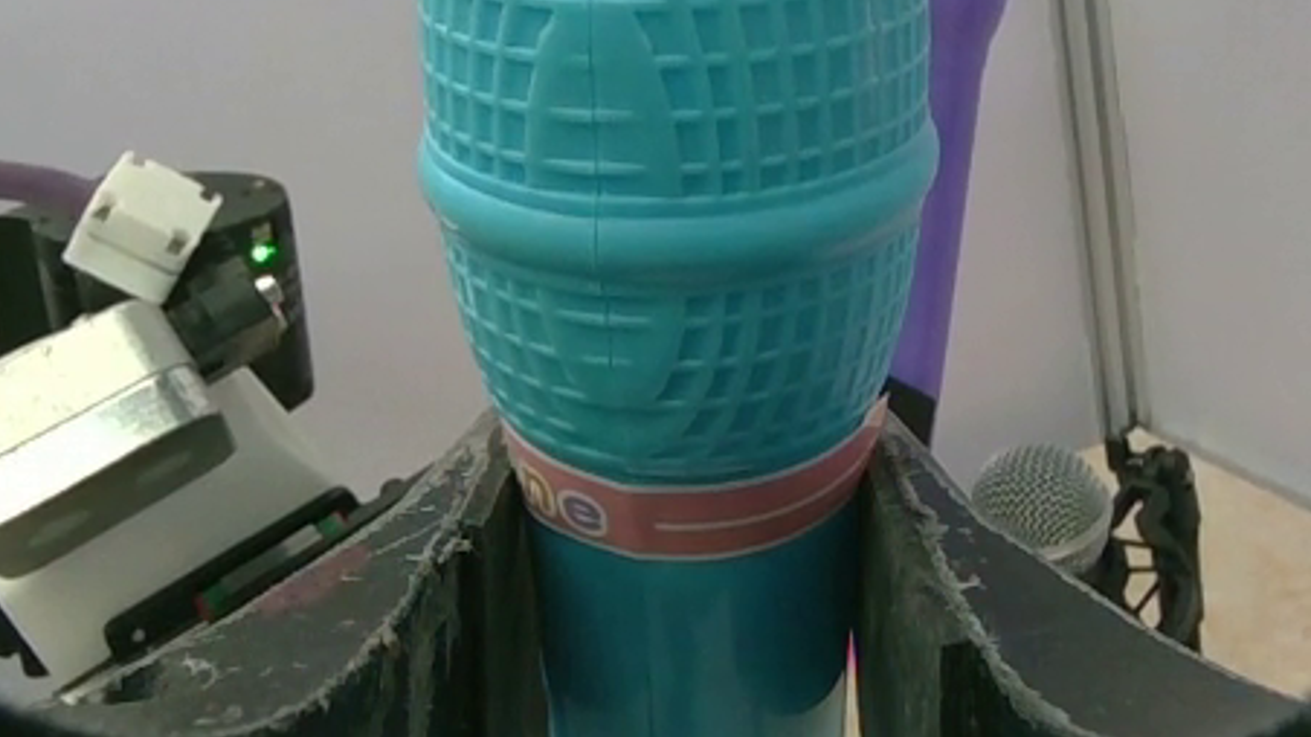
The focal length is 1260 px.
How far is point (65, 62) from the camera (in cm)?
68.2
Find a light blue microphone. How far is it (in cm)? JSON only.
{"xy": [680, 152], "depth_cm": 9.4}
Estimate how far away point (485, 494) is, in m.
0.114
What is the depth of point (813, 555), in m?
0.117
